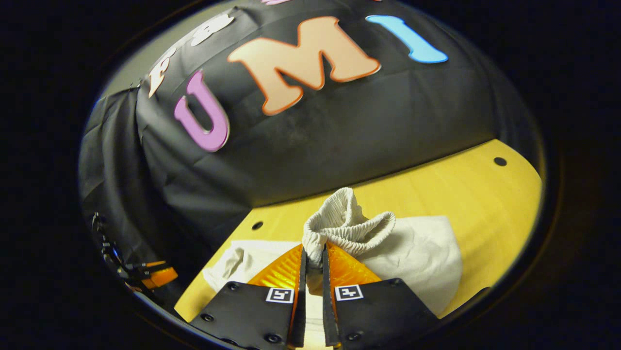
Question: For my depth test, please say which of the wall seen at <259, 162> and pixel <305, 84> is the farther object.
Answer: The wall seen at <259, 162>.

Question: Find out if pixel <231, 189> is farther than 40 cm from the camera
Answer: Yes.

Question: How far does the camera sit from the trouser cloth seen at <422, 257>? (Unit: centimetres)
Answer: 14.2 cm.

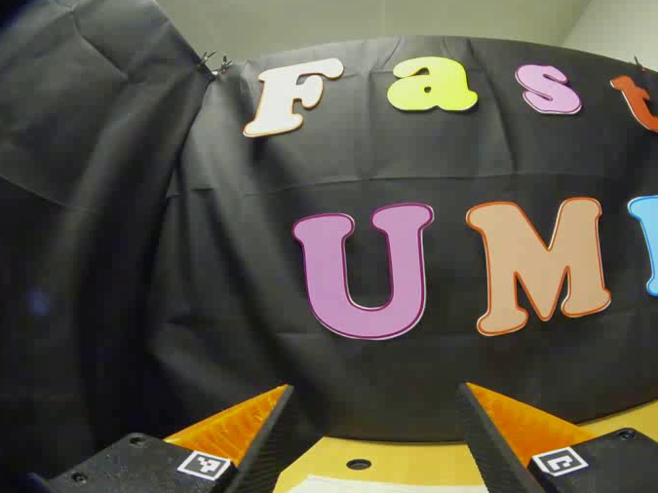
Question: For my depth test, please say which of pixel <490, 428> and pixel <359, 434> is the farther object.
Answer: Pixel <359, 434>.

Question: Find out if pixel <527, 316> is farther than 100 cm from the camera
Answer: No.

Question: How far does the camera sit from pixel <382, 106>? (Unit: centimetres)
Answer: 70.2 cm.

